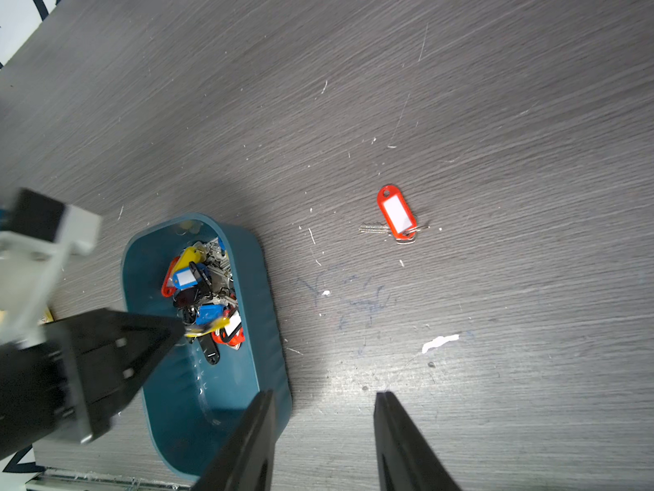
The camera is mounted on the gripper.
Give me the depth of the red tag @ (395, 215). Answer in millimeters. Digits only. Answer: 244
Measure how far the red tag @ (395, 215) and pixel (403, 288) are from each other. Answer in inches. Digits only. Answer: 2.5
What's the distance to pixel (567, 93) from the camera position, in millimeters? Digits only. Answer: 195
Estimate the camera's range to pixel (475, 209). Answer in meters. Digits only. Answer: 0.223
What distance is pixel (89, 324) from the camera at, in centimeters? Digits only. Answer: 17.0
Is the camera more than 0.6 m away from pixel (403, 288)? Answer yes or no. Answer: no
